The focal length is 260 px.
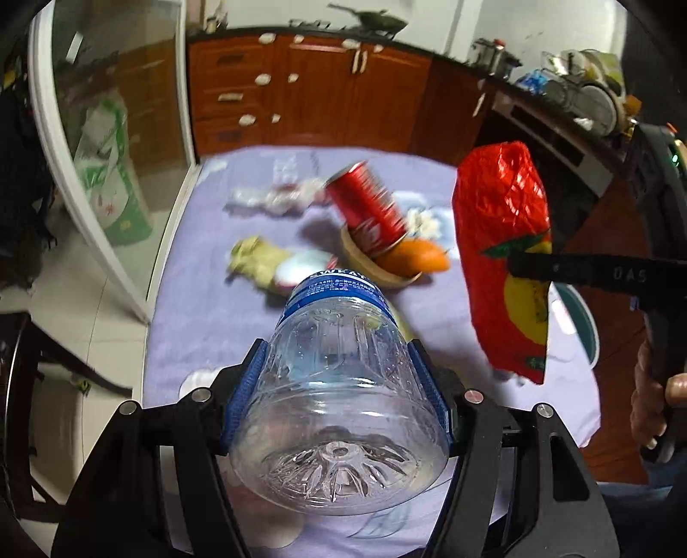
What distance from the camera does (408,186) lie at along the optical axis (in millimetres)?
448

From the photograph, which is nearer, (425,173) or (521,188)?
(521,188)

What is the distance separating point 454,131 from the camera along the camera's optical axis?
3.361ft

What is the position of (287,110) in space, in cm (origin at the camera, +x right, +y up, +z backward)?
(-24.7, 86.0, -113.2)

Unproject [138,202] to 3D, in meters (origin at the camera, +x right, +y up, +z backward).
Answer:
(-0.773, 0.299, -0.787)

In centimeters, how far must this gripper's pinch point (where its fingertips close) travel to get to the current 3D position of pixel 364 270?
14.6

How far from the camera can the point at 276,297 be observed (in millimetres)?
269

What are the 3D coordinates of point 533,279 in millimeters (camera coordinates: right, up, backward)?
(136, 0, -145)

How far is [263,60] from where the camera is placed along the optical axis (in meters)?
0.882

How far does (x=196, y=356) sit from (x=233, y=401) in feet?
0.574

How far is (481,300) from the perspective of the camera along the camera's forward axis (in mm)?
193

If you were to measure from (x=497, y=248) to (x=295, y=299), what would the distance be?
14.9 centimetres

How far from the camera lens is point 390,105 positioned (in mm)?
1205

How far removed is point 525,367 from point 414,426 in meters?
0.172

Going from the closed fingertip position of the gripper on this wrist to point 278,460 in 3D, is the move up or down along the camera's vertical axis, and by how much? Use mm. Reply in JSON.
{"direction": "down", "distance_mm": 20}

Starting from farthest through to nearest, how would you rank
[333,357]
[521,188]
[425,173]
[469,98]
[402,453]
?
[469,98]
[425,173]
[521,188]
[333,357]
[402,453]

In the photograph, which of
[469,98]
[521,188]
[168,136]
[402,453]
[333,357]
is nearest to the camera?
[402,453]

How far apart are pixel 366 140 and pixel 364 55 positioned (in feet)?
1.719

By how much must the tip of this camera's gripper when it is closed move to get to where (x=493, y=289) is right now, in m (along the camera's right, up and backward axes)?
(0.123, 0.027, -0.049)

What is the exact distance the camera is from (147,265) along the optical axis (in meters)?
0.814

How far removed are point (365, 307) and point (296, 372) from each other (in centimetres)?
4.2

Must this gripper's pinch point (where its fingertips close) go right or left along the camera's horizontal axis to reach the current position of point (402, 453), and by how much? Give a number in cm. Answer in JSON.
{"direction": "right", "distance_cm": 2.0}

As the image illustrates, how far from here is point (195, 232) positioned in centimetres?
30.8

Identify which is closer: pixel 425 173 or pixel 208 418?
pixel 208 418

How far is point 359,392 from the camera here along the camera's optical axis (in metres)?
0.072

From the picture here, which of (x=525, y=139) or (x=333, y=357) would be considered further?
(x=525, y=139)

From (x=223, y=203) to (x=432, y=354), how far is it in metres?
0.338
